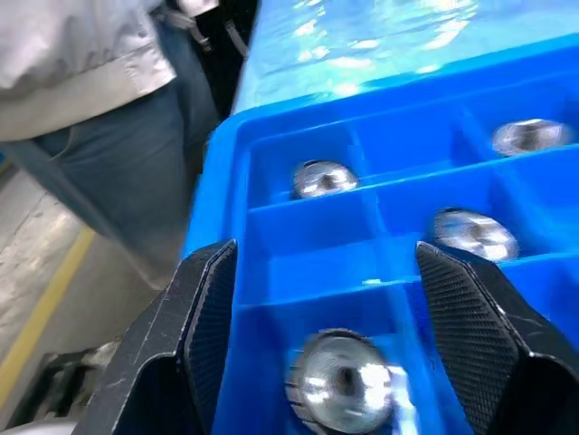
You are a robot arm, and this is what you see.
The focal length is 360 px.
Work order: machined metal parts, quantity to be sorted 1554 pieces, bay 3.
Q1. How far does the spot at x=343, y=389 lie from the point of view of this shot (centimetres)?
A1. From the viewpoint of this photo, the spot at x=343, y=389 is 11.6 cm away.

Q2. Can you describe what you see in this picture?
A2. Your two black gripper fingers are over a blue tray split into compartments, some holding shiny round metal parts, while a person stands in the background at the left.

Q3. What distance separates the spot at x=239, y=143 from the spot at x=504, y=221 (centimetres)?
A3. The real-world distance between the spot at x=239, y=143 and the spot at x=504, y=221 is approximately 12.5 cm.

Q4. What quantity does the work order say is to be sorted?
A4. The work order says 1554 pieces are to be sorted.

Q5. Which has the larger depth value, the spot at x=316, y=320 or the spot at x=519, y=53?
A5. Out of the spot at x=316, y=320 and the spot at x=519, y=53, the one further from the camera is the spot at x=519, y=53.

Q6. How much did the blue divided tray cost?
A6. I can't tell from a photo.

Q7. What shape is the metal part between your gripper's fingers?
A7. Round, with a hole in the middle.

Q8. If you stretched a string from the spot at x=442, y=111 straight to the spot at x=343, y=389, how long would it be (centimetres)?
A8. The Euclidean distance from the spot at x=442, y=111 to the spot at x=343, y=389 measures 13.9 cm.

